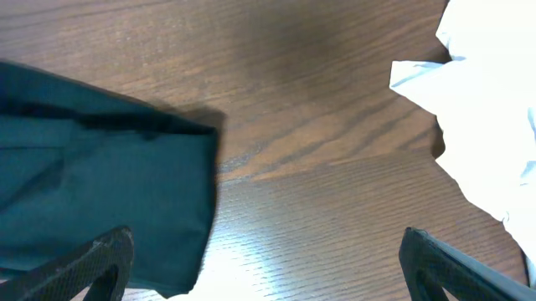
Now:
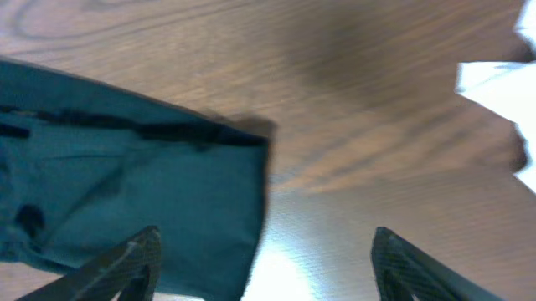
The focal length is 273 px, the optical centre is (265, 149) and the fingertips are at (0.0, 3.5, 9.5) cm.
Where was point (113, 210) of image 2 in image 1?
[53, 203]
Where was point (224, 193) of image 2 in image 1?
[174, 183]
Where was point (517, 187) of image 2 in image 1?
[437, 171]
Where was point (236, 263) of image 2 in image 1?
[188, 252]
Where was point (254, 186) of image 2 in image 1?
[204, 174]
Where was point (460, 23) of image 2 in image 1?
[389, 26]
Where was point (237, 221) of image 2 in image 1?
[187, 209]
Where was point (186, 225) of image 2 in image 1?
[135, 216]
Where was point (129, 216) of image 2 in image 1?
[72, 209]
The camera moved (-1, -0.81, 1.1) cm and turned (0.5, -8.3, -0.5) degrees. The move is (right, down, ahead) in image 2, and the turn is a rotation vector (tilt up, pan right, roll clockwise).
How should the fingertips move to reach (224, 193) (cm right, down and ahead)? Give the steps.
Same point in image 1: (174, 183)
Lens distortion: small
Corrected for the turn = (174, 183) rotated by (-0.5, 8.3, 0.5) degrees = (216, 184)
Shift in y = 184 - 193 = -9 px, too small to triangulate
Depth by eye ~ 24.8 cm
Right of the camera = (x - centre x) * depth / focal length = (224 - 265) * 24.8 / 273 = -3.7 cm
Down from the camera = (y - centre y) * depth / focal length = (193 - 149) * 24.8 / 273 = 4.0 cm
From the fingertips = (right, down, depth) - fingertips = (-3.7, 4.0, 24.8) - (0.0, 3.5, 9.5) = (-3.7, 0.5, 15.3) cm
If I closed now, would that point be between the fingertips? no
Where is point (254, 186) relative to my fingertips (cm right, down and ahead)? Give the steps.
Same point in image 1: (204, 174)
Lens distortion: small, but the point shifts too little to triangulate reliably
Depth by eye ~ 24.8 cm
Right of the camera = (x - centre x) * depth / focal length = (254 - 265) * 24.8 / 273 = -1.0 cm
Down from the camera = (y - centre y) * depth / focal length = (186 - 149) * 24.8 / 273 = 3.4 cm
From the fingertips = (right, down, depth) - fingertips = (-1.0, 3.4, 24.8) - (0.0, 3.5, 9.5) = (-1.0, -0.1, 15.3) cm
If I closed now, would that point be between the fingertips? no
